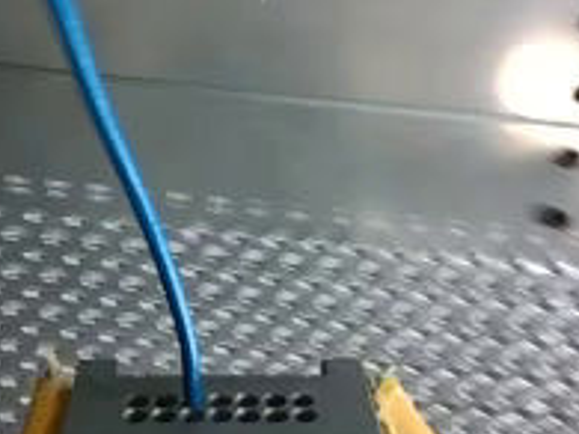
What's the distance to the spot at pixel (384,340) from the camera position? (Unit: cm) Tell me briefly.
Roughly 46.8 centimeters.
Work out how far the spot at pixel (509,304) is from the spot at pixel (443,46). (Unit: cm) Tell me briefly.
Approximately 13.5 centimeters.
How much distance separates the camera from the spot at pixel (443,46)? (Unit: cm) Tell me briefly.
Somewhere near 43.5 centimeters.
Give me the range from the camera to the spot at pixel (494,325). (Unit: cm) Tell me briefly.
The depth is 47.1 centimeters.
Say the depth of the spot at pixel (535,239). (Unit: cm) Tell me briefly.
Depth: 46.2 centimeters.
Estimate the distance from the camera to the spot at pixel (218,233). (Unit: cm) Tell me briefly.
Around 44.7 centimeters.
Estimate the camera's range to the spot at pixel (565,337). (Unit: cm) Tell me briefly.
Estimated at 47.6 centimeters.
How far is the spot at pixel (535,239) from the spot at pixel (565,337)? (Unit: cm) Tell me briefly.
Around 5.6 centimeters.
